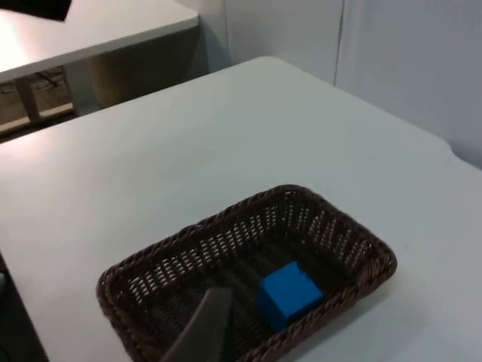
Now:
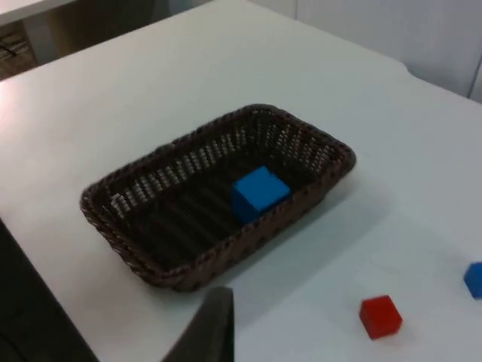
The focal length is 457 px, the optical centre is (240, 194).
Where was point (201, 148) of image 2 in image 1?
[228, 230]
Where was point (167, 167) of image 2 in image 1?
[191, 250]
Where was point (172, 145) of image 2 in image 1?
[198, 226]
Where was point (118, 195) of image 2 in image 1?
[138, 279]
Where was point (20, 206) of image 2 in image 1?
[37, 277]
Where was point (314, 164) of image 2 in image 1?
[349, 258]
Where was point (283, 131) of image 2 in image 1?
[317, 217]
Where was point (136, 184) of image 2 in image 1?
[158, 267]
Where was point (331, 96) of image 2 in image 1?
[369, 174]
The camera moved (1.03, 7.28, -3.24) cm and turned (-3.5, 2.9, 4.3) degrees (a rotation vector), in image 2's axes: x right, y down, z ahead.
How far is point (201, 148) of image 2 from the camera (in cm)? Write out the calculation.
Match in image 1: (228, 230)
Lens distortion: small
Without the rotation = (228, 230) rotated by (3.5, -2.9, -4.3) degrees = (207, 204)
Parallax in y = 204 − 148 = 56 px
Pixels from centre = 204 − 194 = 10 px
Depth = (focal length × move down − pixels from centre × move ahead) ÷ parallax = (457 × 7.28 − 10 × (-3.24)) ÷ 56 = (3326.96 − (-32.4)) ÷ 56 = 3359.36 ÷ 56 = 60.0 cm
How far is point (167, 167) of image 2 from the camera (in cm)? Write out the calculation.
Match in image 1: (191, 250)
Lens distortion: small
Without the rotation = (191, 250) rotated by (3.5, -2.9, -4.3) degrees = (171, 227)
Parallax in y = 227 − 167 = 60 px
Pixels from centre = 227 − 194 = 33 px
Depth = (focal length × move down − pixels from centre × move ahead) ÷ parallax = (457 × 7.28 − 33 × (-3.24)) ÷ 60 = (3326.96 − (-106.92)) ÷ 60 = 3433.88 ÷ 60 = 57.2 cm
